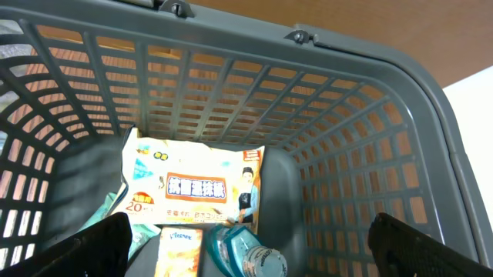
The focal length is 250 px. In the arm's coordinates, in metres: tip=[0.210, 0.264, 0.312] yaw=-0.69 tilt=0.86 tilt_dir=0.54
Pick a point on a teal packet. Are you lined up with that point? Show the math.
Teal packet: at (144, 231)
Going straight down, the gripper lands at: (173, 226)
Error right in the picture ≈ -0.036 m
Error up in the picture ≈ -0.007 m
Picture right, in the arm's axes = (cos(yaw), sin(yaw)) = (cos(-0.69), sin(-0.69)) = (0.771, -0.637)
Picture up, in the arm's axes = (-sin(yaw), cos(yaw)) = (0.637, 0.771)
Move = error right × picture right + error up × picture up = -0.036 × (0.771, -0.637) + (-0.007) × (0.637, 0.771) = (-0.032, 0.018) m
Goal = tip + move = (0.210, 0.264) + (-0.032, 0.018) = (0.178, 0.282) m
Length of the move = √((-0.032)² + 0.018²) = 0.037 m
Lined up (within 0.02 m)? 0.037 ≥ 0.02, so no
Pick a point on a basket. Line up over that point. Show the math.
Basket: at (225, 80)
Going straight down, the gripper lands at: (173, 226)
Error right in the picture ≈ 0.021 m
Error up in the picture ≈ 0.138 m
Picture right, in the arm's axes = (cos(yaw), sin(yaw)) = (cos(-0.69), sin(-0.69)) = (0.771, -0.637)
Picture up, in the arm's axes = (-sin(yaw), cos(yaw)) = (0.637, 0.771)
Move = error right × picture right + error up × picture up = 0.021 × (0.771, -0.637) + 0.138 × (0.637, 0.771) = (0.104, 0.093) m
Goal = tip + move = (0.210, 0.264) + (0.104, 0.093) = (0.314, 0.357) m
Length of the move = √(0.104² + 0.093²) = 0.140 m
Lined up to begin with (within 0.02 m)? 0.140 ≥ 0.02, so no
